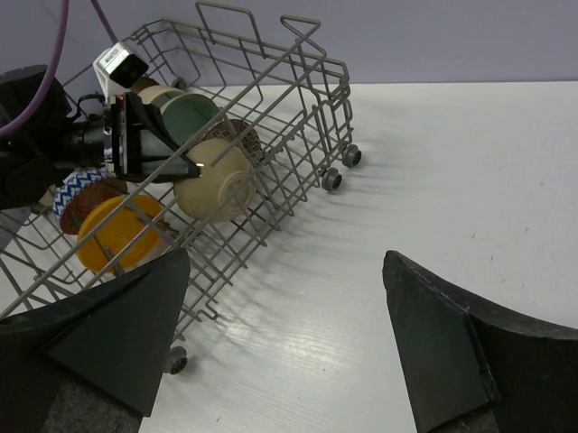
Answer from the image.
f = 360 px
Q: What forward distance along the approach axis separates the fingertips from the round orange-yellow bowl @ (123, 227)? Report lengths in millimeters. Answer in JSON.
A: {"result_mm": 213}
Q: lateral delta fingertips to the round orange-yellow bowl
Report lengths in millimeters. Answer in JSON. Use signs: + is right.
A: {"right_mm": -233}
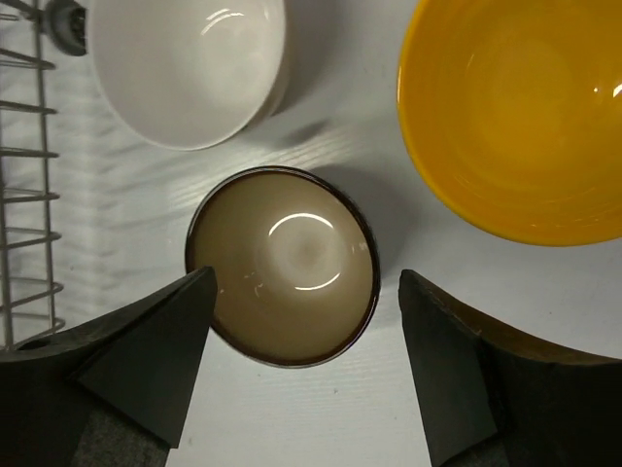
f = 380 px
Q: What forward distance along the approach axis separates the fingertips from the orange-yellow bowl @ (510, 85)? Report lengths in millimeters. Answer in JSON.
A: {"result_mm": 78}
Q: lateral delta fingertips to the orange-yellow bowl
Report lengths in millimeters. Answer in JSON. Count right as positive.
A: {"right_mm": 91}
